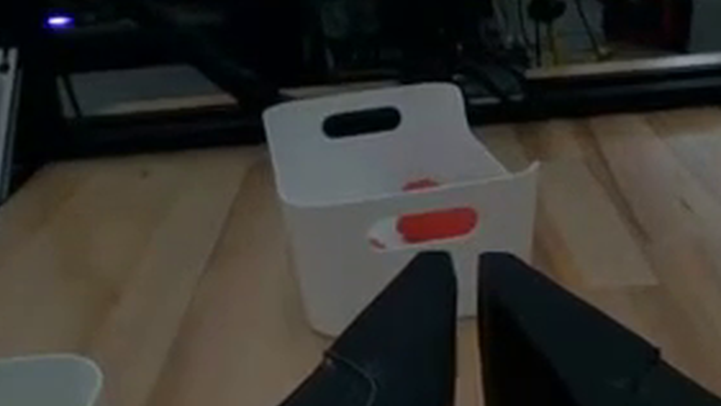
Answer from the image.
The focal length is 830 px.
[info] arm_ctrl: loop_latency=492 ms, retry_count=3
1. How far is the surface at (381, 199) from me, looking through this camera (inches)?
approx. 16.4 in
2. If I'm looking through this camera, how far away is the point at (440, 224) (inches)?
approx. 16.8 in
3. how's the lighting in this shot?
pretty dim
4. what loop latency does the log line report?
492 ms
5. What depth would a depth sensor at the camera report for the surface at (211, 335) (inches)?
approx. 18.4 in
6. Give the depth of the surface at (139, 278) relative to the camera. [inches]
approx. 21.2 in
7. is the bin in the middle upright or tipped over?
it's standing upright.
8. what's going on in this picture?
a dark gripper is pointed toward a white bin with something red inside, sitting on a wooden surface.
